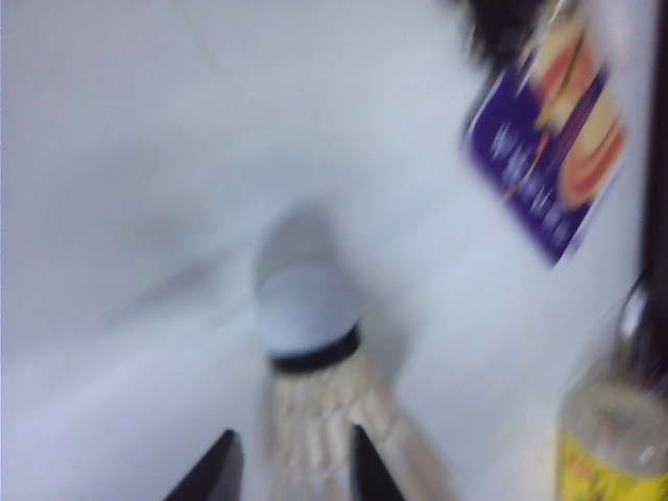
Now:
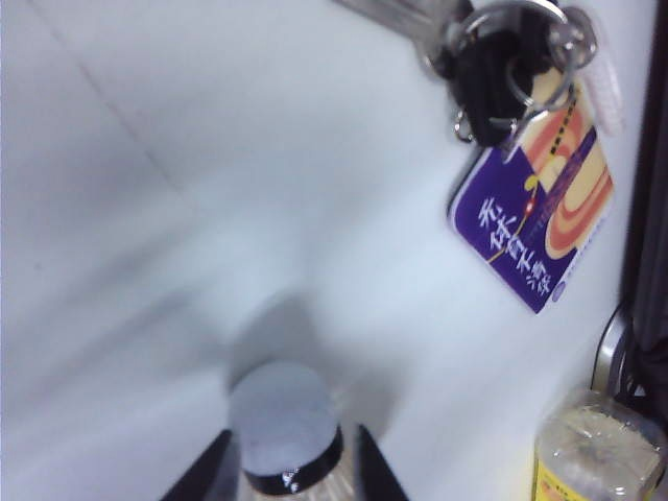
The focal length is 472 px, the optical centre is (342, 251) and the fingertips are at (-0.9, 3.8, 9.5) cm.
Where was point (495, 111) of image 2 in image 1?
[510, 16]
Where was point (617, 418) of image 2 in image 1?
[639, 389]
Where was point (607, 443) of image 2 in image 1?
[629, 414]
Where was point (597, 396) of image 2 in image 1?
[619, 370]
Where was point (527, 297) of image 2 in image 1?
[543, 245]
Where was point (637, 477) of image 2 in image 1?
[660, 445]
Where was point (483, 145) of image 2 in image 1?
[498, 69]
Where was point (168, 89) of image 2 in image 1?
out of view
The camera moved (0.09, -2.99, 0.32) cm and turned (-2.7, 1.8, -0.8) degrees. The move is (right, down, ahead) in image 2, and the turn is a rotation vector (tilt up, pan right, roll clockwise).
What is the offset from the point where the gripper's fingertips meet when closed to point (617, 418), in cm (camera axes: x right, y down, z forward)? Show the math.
Same point in image 1: (639, 389)
Lens distortion: small
With the camera's turn undone = (639, 389) rotated by (2.7, -1.8, 0.8) degrees = (613, 367)
Disparity in y = 367 − 418 = -51 px
Pixels from centre = 367 − 251 = 116 px
Depth = (focal length × move down − pixels from centre × move ahead) / disparity = (472 × (-2.99) − 116 × 0.32) / (-51) = (-1411.28 − 37.12) / (-51) = -1448.4 / (-51) = 28.4 cm
Right of the camera ≈ 16.4 cm
Down from the camera ≈ 9.9 cm
Offset = (right, down, depth) − fingertips = (16.4, 9.9, 28.4) − (-0.9, 3.8, 9.5) = (17.3, 6.1, 18.9) cm
Is that point where the fingertips would close? no
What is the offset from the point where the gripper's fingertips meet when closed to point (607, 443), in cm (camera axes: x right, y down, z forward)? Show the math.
Same point in image 1: (629, 414)
Lens distortion: small
With the camera's turn undone = (629, 414) rotated by (2.7, -1.8, 0.8) degrees = (603, 391)
Disparity in y = 391 − 443 = -52 px
Pixels from centre = 391 − 251 = 140 px
Depth = (focal length × move down − pixels from centre × move ahead) / disparity = (472 × (-2.99) − 140 × 0.32) / (-52) = (-1411.28 − 44.8) / (-52) = -1456.08 / (-52) = 28.0 cm
Right of the camera ≈ 15.6 cm
Down from the camera ≈ 11.2 cm
Offset = (right, down, depth) − fingertips = (15.6, 11.2, 28.0) − (-0.9, 3.8, 9.5) = (16.5, 7.4, 18.5) cm
Is that point where the fingertips would close? no
